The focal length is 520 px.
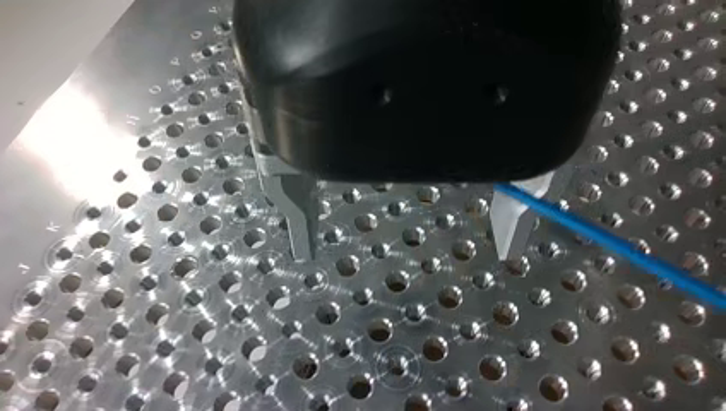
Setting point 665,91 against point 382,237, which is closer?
point 382,237

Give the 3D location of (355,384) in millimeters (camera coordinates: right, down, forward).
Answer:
(-5, 56, 178)

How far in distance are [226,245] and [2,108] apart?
5.85 inches

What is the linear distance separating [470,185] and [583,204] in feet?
0.147

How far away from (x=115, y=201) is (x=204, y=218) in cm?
4.1

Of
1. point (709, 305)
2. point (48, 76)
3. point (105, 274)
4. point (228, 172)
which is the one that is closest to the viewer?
point (709, 305)

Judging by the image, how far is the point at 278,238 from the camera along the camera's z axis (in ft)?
0.684

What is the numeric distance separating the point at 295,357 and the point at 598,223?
12.6 cm

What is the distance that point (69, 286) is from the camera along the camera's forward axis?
0.667ft

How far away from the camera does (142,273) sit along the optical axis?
0.204m

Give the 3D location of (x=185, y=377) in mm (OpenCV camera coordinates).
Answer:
(-64, 54, 182)

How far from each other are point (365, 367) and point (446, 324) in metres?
0.032

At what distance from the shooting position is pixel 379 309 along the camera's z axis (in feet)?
0.626

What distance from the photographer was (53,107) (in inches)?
9.98

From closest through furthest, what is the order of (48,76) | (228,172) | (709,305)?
1. (709,305)
2. (228,172)
3. (48,76)

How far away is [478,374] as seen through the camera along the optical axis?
6.95 inches

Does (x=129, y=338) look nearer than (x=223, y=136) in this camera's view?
Yes

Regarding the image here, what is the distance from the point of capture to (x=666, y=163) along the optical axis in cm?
21.5

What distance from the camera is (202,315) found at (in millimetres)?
194

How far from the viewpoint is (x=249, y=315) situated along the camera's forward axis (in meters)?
0.193

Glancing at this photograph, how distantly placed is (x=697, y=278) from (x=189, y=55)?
0.813ft

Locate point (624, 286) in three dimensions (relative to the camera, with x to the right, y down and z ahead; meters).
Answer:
(0.092, 0.024, 0.189)

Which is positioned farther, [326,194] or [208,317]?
[326,194]
